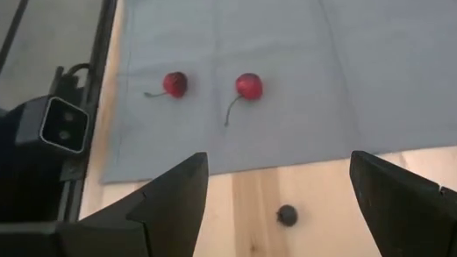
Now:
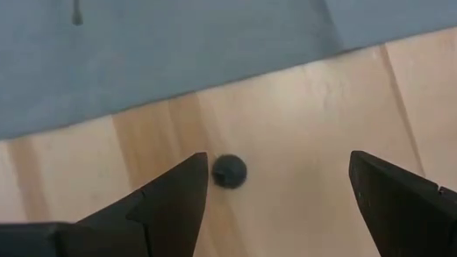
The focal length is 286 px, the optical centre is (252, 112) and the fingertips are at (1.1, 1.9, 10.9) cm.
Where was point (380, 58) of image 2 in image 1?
[398, 160]
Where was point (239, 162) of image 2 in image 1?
[294, 210]
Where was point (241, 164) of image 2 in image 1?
[295, 211]
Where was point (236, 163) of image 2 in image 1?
[291, 210]
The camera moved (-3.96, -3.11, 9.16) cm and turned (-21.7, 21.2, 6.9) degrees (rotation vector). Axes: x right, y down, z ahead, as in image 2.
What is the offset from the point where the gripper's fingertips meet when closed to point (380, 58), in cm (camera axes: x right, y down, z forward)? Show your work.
Match in image 1: (398, 160)
Lens distortion: small
With the camera's turn undone = (398, 160) rotated by (21.7, -21.2, -6.9) degrees = (280, 40)
Parallax in x = 280 − 380 = -100 px
Pixels from centre = 280 − 252 = 28 px
Depth = (focal length × move right − pixels from centre × move ahead) ÷ parallax = (286 × (-3.96) − 28 × 9.16) ÷ (-100) = (-1132.56 − 256.48) ÷ (-100) = -1389.04 ÷ (-100) = 13.9 cm
Right of the camera = (x − centre x) × depth ÷ focal length = (380 − 252) × 13.9 ÷ 286 = 6.2 cm
Down from the camera = (y − centre y) × depth ÷ focal length = (58 − 112) × 13.9 ÷ 286 = -2.6 cm
From the fingertips = (right, down, depth) − fingertips = (6.2, -2.6, 13.9) − (1.1, 1.9, 10.9) = (5.1, -4.5, 3.0) cm
Between the fingers? no
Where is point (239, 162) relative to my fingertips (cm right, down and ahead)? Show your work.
Match in image 1: (294, 210)
Lens distortion: small
With the camera's turn undone = (294, 210) rotated by (21.7, -21.2, -6.9) degrees = (191, 98)
Parallax in y = 98 − 162 = -64 px
Pixels from centre = 98 − 112 = -14 px
Depth = (focal length × move down − pixels from centre × move ahead) ÷ parallax = (286 × (-3.11) − (-14) × 9.16) ÷ (-64) = (-889.46 − (-128.24)) ÷ (-64) = -761.22 ÷ (-64) = 11.9 cm
Right of the camera = (x − centre x) × depth ÷ focal length = (239 − 252) × 11.9 ÷ 286 = -0.5 cm
Down from the camera = (y − centre y) × depth ÷ focal length = (162 − 112) × 11.9 ÷ 286 = 2.1 cm
From the fingertips = (right, down, depth) − fingertips = (-0.5, 2.1, 11.9) − (1.1, 1.9, 10.9) = (-1.6, 0.2, 1.0) cm
Between the fingers? maybe
